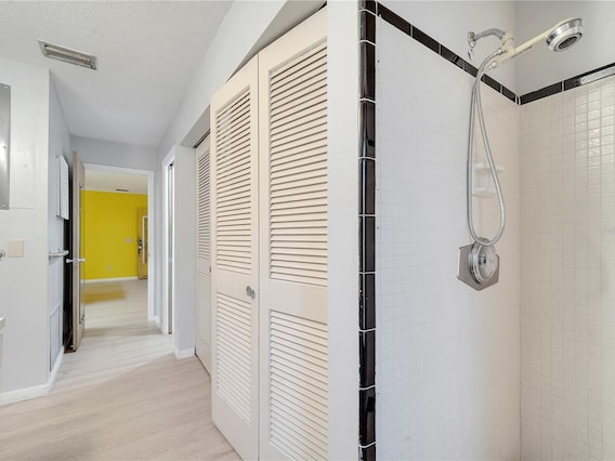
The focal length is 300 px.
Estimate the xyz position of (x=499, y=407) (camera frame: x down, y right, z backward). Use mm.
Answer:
(747, 807, -1292)

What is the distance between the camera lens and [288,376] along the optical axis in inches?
46.7

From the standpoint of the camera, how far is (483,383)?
120 centimetres

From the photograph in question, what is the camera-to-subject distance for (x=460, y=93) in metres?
1.10

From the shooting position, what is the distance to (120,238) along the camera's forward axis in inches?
304

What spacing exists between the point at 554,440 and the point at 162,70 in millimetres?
3149

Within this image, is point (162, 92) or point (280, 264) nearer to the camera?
point (280, 264)

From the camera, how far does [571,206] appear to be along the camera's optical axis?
4.20 ft

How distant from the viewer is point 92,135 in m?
3.49

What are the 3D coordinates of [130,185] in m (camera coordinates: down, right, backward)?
(-1.03, -4.08, -6.63)

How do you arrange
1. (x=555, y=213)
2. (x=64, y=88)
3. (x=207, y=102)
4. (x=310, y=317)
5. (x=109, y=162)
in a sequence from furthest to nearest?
(x=109, y=162)
(x=64, y=88)
(x=207, y=102)
(x=555, y=213)
(x=310, y=317)

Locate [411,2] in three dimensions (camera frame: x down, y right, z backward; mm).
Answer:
(-705, 320, -933)

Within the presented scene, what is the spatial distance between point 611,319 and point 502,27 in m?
1.29

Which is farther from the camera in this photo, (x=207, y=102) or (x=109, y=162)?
(x=109, y=162)

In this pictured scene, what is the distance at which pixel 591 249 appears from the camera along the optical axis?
1.23 meters

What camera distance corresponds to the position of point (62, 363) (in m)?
2.57

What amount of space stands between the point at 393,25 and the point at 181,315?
2792mm

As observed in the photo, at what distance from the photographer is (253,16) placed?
51.9 inches

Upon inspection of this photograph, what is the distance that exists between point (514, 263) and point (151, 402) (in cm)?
235

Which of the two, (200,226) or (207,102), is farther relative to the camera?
(200,226)

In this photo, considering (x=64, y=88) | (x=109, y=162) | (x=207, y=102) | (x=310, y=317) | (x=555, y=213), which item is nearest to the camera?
(x=310, y=317)

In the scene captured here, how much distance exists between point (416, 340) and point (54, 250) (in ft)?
9.27

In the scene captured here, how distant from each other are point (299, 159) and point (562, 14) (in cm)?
128
